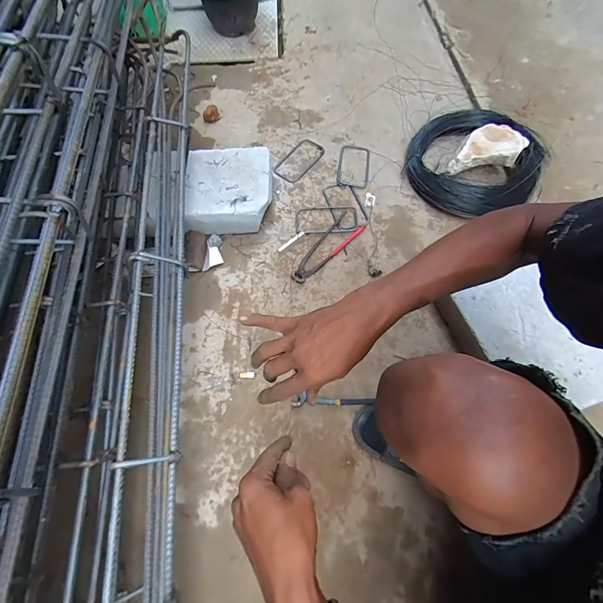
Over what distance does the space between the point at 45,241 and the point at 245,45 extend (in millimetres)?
1074

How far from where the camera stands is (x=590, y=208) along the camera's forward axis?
0.298 m

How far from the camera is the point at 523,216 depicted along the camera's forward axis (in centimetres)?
35.7

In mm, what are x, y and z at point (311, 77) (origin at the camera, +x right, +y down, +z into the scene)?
(30, -679, 1004)

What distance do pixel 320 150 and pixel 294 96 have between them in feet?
0.781

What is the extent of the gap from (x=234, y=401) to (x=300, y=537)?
372 mm

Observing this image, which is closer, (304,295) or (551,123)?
(304,295)

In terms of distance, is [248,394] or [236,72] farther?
[236,72]

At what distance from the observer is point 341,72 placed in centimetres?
101.7

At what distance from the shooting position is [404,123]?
0.853 metres

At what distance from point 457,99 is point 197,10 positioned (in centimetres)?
88.5

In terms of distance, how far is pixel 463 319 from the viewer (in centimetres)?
59.8

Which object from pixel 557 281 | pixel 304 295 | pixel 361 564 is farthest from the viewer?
pixel 304 295

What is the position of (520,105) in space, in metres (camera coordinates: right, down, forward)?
(0.590, -0.527, 0.892)

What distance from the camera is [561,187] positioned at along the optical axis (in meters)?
0.792

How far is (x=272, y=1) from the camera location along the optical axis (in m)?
1.130

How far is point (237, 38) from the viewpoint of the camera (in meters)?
1.057

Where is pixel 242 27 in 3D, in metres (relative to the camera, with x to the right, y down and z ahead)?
(-0.188, -0.871, 1.055)

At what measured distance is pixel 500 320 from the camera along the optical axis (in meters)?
0.595

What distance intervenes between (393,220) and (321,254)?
0.627 feet

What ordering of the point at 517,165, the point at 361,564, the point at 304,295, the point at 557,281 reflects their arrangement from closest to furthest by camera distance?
the point at 557,281, the point at 361,564, the point at 304,295, the point at 517,165

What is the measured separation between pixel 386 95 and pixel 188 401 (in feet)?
2.921
